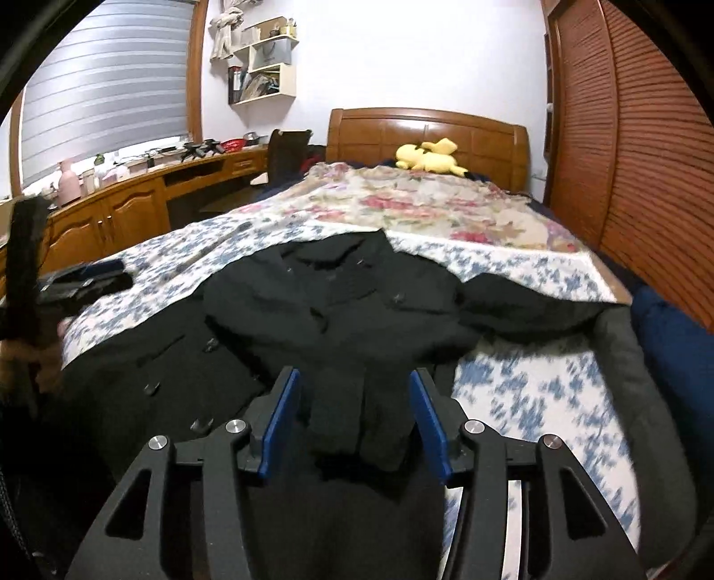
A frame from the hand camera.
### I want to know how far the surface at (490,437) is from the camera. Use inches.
2.8 in

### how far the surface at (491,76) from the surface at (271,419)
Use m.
2.188 m

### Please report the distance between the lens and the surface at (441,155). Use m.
1.474 m

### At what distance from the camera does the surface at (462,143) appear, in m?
1.572 m

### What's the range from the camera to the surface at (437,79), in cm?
142.4 cm

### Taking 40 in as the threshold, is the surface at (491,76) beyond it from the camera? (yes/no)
Yes

